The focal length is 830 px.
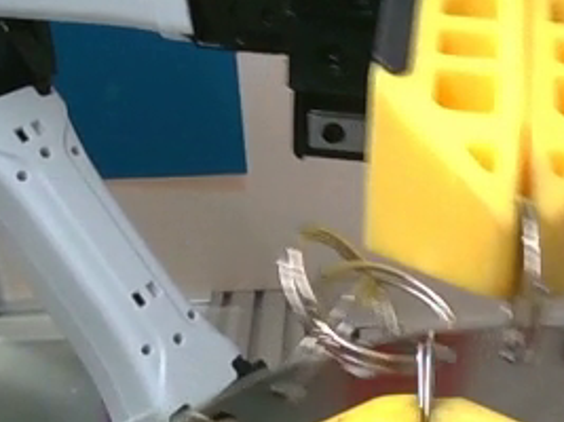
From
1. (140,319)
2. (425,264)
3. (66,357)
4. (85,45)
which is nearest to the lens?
(425,264)

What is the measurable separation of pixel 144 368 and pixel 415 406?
14.65 inches

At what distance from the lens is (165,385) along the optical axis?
0.448 m

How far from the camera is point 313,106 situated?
20.2 centimetres

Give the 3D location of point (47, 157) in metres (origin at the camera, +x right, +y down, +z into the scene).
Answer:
(-0.121, -0.029, 0.460)

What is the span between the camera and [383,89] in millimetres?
130

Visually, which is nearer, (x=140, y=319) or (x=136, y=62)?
(x=140, y=319)

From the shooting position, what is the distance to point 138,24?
33.4cm

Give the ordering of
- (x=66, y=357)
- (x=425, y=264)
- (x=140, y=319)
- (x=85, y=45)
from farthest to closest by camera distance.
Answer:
(x=66, y=357)
(x=85, y=45)
(x=140, y=319)
(x=425, y=264)

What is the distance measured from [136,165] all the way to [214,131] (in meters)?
0.076

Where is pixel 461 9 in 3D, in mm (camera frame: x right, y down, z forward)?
(33, -37, 147)

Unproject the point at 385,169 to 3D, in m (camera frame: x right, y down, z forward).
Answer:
(0.017, -0.007, 0.133)

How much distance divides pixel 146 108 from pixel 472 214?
625 mm

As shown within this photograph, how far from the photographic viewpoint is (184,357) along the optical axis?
462mm

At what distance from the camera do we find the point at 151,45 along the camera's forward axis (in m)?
0.697

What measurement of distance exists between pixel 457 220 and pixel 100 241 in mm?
359

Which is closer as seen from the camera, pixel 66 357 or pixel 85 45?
pixel 85 45

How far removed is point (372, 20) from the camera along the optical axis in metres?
0.182

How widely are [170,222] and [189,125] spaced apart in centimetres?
10.0

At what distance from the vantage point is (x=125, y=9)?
1.093 feet

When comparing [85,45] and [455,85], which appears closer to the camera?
[455,85]

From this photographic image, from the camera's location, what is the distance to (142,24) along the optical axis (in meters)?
0.331

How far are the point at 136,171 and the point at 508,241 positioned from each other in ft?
2.160
